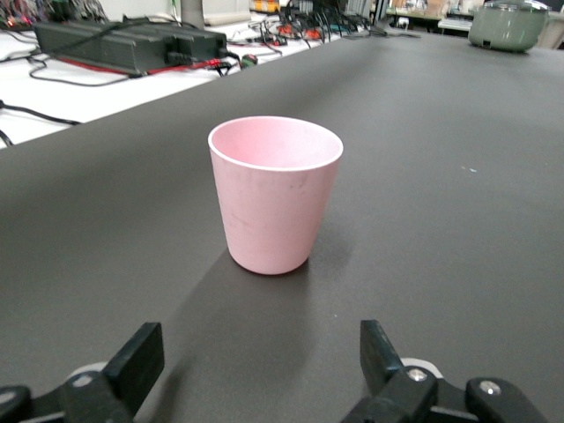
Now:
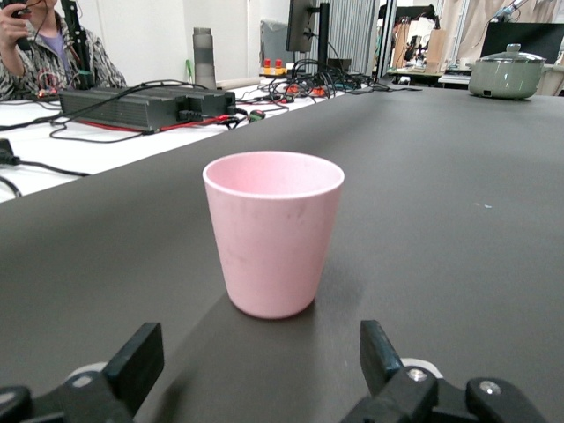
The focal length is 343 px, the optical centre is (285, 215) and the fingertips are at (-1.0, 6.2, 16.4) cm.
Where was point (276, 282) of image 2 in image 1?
[275, 243]
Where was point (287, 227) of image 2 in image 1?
[289, 197]
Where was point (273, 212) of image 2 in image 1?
[277, 183]
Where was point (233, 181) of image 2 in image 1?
[237, 147]
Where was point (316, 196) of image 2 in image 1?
[317, 169]
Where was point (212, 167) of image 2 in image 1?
[217, 133]
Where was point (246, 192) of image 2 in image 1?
[252, 164]
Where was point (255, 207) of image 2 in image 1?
[260, 178]
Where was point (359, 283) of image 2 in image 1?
[349, 243]
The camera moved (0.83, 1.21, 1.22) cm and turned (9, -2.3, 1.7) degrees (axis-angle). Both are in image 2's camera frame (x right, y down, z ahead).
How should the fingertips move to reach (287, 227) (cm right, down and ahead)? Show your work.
Same point in image 1: (289, 197)
Lens distortion: small
Corrected for the turn = (289, 197) rotated by (-9, 2.3, -1.7) degrees = (303, 251)
Disparity in y = 251 - 227 = 24 px
Pixels from centre = 251 - 215 = 36 px
Depth = (focal length · move down - pixels from centre · move ahead) / disparity = (343 · 1.21 - 36 · 1.22) / 24 = (415.03 - 43.92) / 24 = 371.11 / 24 = 15.5 cm
Right of the camera = (x - centre x) · depth / focal length = (287 - 285) · 15.5 / 343 = 0.1 cm
Down from the camera = (y - centre y) · depth / focal length = (227 - 215) · 15.5 / 343 = 0.5 cm
Offset = (right, down, depth) - fingertips = (0.1, 0.5, 15.5) - (-1.0, 6.2, 16.4) = (1.1, -5.7, -0.9) cm
Is that point where the fingertips would close? no
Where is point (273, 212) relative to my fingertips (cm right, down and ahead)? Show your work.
Same point in image 1: (277, 183)
Lens distortion: small
Corrected for the turn = (277, 183) rotated by (-9, 2.3, -1.7) degrees = (291, 237)
Disparity in y = 237 - 212 = 25 px
Pixels from centre = 237 - 215 = 22 px
Depth = (focal length · move down - pixels from centre · move ahead) / disparity = (343 · 1.21 - 22 · 1.22) / 25 = (415.03 - 26.84) / 25 = 388.19 / 25 = 15.5 cm
Right of the camera = (x - centre x) · depth / focal length = (273 - 285) · 15.5 / 343 = -0.5 cm
Down from the camera = (y - centre y) · depth / focal length = (212 - 215) · 15.5 / 343 = -0.1 cm
Offset = (right, down, depth) - fingertips = (-0.5, -0.1, 15.5) - (-1.0, 6.2, 16.4) = (0.5, -6.3, -0.9) cm
Is that point where the fingertips would close? no
